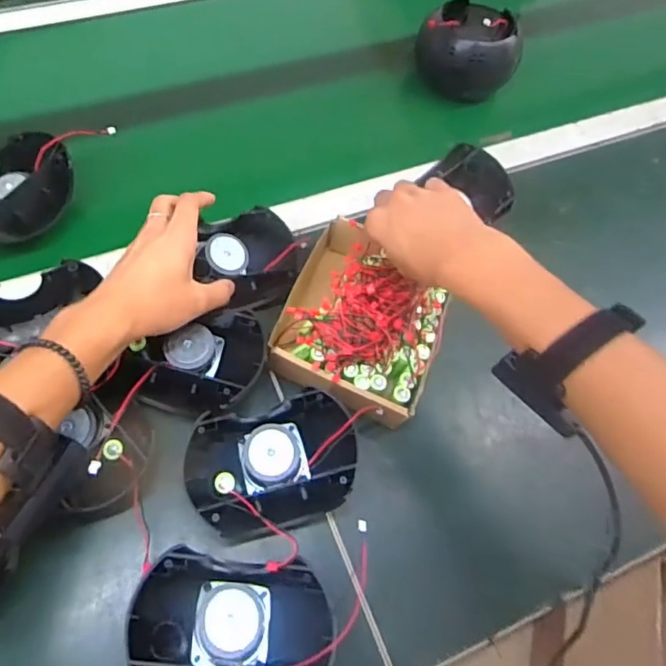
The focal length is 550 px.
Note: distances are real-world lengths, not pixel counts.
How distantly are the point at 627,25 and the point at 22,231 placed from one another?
1682 mm

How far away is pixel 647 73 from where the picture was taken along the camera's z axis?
1.591m

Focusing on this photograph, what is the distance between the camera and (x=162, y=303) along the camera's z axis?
0.399m

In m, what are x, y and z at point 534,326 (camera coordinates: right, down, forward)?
(0.127, -0.009, 0.377)

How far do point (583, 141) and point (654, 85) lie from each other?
117.3 cm

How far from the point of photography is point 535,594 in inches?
21.28

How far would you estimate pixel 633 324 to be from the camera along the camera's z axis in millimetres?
376

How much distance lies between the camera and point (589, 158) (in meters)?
0.706

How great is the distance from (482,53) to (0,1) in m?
0.659

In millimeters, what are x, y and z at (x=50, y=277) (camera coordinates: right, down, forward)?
(-258, -53, 471)

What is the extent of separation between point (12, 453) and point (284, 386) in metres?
0.256

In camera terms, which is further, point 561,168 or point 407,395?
point 561,168

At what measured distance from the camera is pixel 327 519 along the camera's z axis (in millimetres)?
485

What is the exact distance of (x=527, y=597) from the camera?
0.546 m

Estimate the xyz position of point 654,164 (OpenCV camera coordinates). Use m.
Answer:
(0.395, -0.218, 0.714)

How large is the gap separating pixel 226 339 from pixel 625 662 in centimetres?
83.7

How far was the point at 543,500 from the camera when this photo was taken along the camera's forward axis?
20.93 inches

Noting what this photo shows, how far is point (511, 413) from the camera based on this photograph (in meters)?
0.540

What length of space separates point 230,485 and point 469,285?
0.227 meters
